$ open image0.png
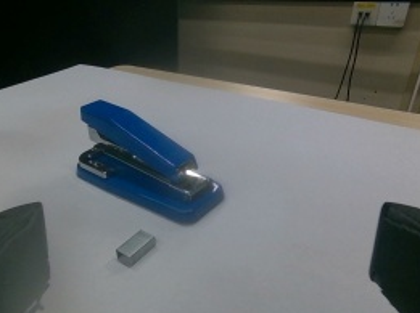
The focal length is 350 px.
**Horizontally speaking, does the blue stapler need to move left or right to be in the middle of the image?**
Right.

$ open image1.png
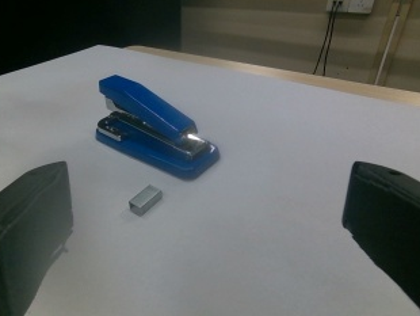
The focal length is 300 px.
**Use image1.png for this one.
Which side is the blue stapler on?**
Left.

